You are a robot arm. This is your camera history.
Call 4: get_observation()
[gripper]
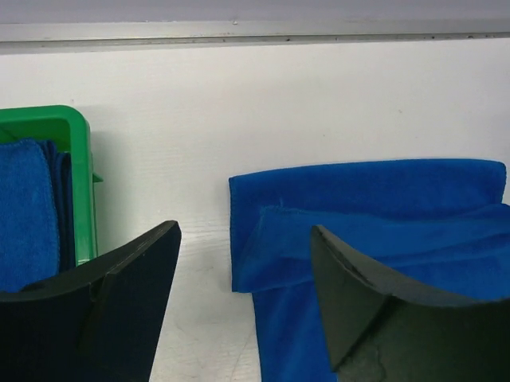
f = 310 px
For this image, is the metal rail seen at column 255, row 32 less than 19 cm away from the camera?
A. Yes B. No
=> B.
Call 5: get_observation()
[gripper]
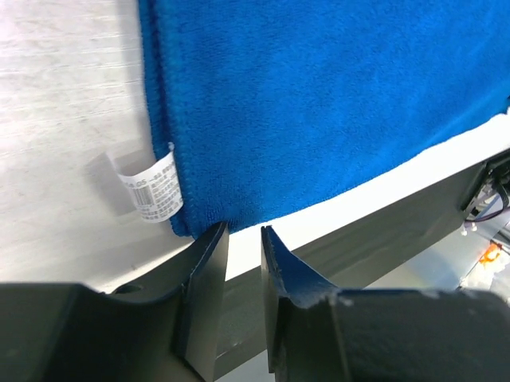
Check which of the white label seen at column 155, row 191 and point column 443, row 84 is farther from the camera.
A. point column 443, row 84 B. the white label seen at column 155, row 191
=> A.
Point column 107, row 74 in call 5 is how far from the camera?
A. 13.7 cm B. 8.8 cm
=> B.
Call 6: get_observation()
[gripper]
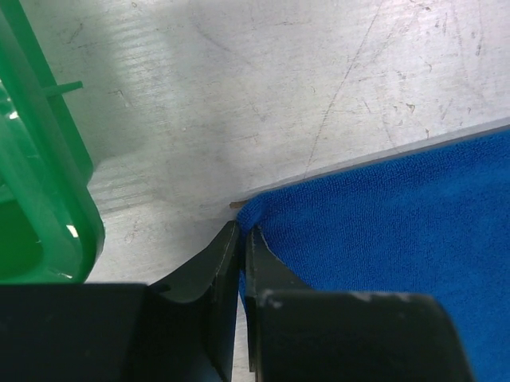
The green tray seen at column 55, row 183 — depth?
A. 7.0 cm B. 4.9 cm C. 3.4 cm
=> A.
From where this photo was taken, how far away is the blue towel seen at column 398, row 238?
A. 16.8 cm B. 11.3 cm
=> A.
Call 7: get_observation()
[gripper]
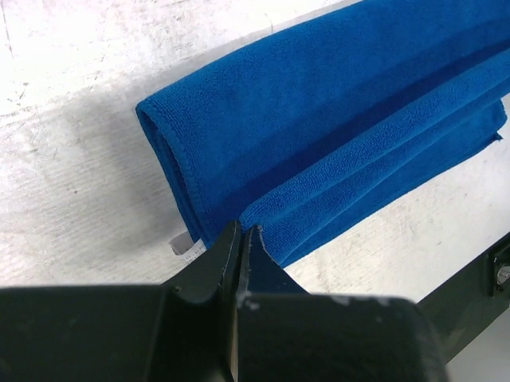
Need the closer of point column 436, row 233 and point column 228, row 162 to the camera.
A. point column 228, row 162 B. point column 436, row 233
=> A.
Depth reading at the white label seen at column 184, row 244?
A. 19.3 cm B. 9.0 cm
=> A.
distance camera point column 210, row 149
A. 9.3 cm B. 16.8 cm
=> B.
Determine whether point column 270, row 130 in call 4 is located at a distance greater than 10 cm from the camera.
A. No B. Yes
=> B.
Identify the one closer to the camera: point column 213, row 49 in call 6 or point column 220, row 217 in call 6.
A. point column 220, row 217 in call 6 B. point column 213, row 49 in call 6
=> B.
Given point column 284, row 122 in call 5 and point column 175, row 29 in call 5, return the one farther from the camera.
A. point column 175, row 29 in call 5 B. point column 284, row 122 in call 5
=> B.
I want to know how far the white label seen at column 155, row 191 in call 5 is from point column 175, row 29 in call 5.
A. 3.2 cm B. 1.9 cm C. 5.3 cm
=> C.
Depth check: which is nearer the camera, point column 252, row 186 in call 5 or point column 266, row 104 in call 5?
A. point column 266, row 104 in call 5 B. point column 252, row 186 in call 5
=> A.
